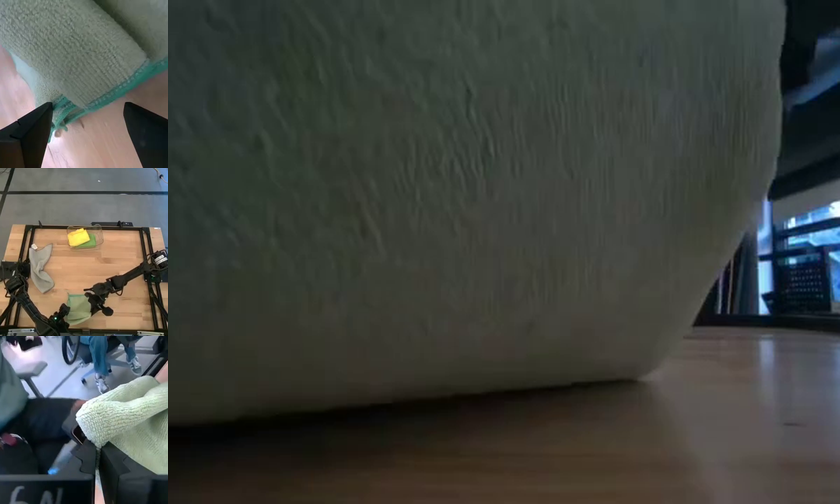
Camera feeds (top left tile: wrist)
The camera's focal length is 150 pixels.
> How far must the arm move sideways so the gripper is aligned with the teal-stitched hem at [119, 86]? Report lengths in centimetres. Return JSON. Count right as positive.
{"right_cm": 1.9}
